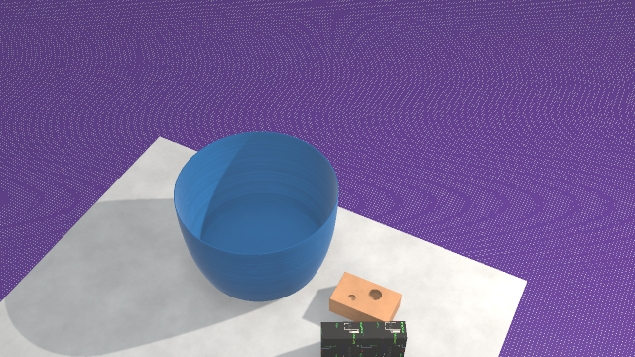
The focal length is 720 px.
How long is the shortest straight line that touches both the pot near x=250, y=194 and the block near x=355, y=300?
around 39 millimetres

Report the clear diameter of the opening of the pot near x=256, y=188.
around 251 millimetres

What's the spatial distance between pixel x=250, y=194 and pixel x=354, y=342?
around 356 millimetres

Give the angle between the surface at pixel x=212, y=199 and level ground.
around 77 deg

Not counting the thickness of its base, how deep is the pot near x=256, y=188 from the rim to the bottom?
around 153 millimetres

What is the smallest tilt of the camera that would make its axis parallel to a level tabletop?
around 47 deg

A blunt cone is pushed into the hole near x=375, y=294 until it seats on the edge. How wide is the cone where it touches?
around 21 millimetres

